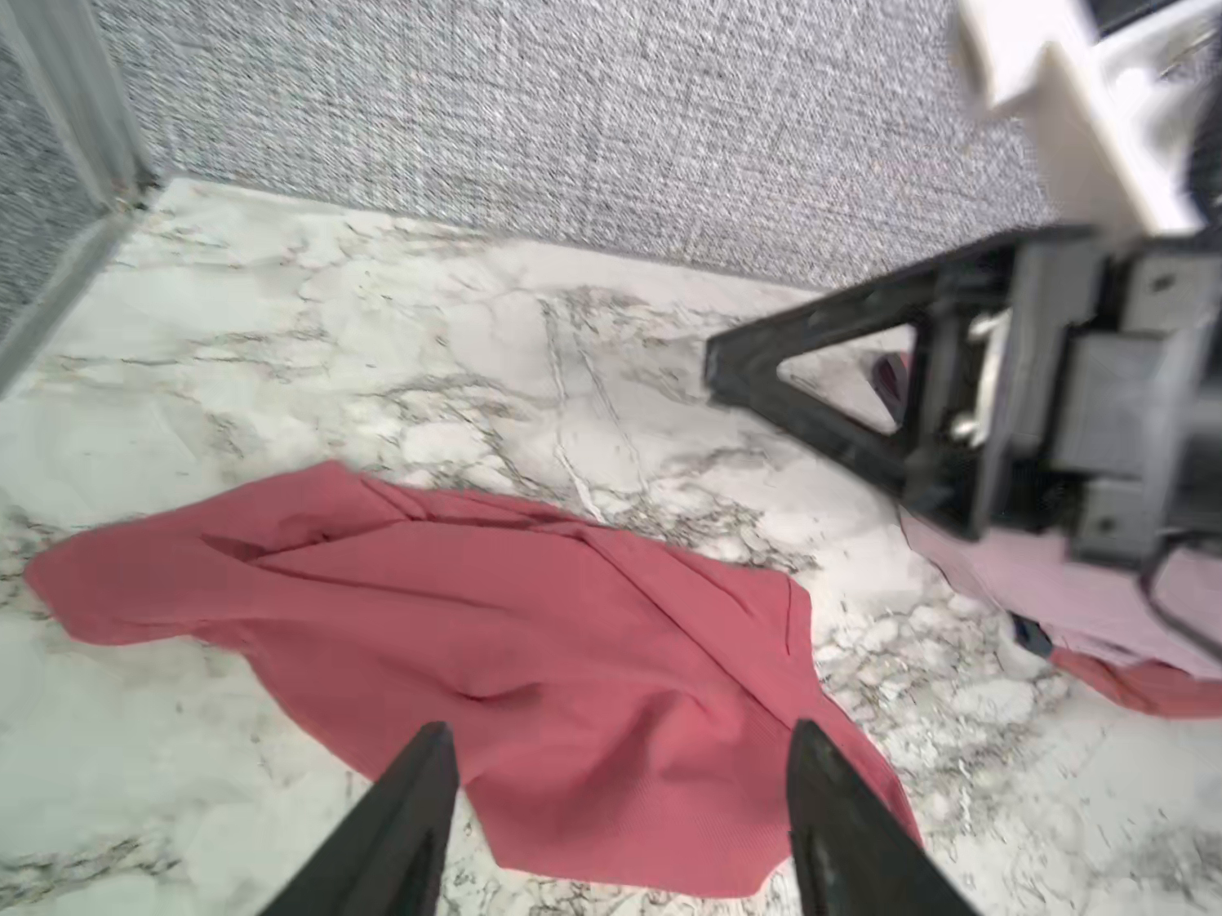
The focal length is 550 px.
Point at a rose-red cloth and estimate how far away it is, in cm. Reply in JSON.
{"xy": [606, 659], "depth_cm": 29.4}
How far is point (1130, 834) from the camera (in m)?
0.347
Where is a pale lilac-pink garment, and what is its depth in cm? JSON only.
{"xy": [1015, 571], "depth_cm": 39.8}
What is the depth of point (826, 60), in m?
0.489
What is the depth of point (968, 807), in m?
0.334
